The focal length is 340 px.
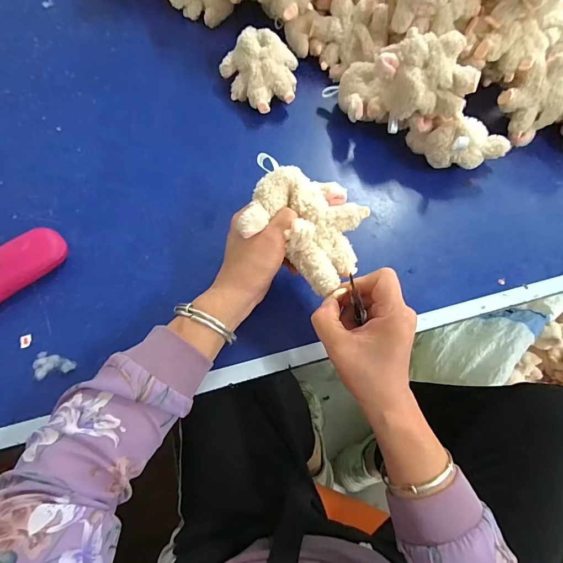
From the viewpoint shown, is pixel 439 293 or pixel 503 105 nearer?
pixel 439 293

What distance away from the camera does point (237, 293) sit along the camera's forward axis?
320mm

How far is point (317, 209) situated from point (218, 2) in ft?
1.593

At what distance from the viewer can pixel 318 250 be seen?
33.0cm

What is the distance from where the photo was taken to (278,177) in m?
0.323

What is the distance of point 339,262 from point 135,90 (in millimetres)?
438

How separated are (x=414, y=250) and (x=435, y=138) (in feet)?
0.505

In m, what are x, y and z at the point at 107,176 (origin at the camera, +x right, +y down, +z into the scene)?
(-0.233, -0.140, 0.450)

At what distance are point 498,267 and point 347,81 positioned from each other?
0.326 metres

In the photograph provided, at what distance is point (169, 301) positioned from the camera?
1.256 ft

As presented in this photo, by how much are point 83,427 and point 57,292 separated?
177 millimetres

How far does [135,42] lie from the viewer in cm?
56.0

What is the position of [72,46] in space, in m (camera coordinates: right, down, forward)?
(-0.342, -0.384, 0.548)

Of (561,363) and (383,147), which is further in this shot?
(561,363)

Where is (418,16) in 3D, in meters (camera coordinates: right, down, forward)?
(0.191, -0.370, 0.467)

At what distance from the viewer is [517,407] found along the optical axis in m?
0.492

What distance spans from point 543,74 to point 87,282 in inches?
25.84

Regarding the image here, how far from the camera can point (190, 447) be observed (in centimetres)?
48.3

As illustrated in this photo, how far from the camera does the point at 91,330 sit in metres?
0.367

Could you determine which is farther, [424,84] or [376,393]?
[424,84]

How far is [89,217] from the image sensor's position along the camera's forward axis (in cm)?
41.7

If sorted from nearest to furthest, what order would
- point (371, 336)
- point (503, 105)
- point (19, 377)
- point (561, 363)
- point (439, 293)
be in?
point (371, 336), point (19, 377), point (439, 293), point (503, 105), point (561, 363)

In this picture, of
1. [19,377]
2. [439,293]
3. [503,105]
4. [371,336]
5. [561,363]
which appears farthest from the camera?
[561,363]
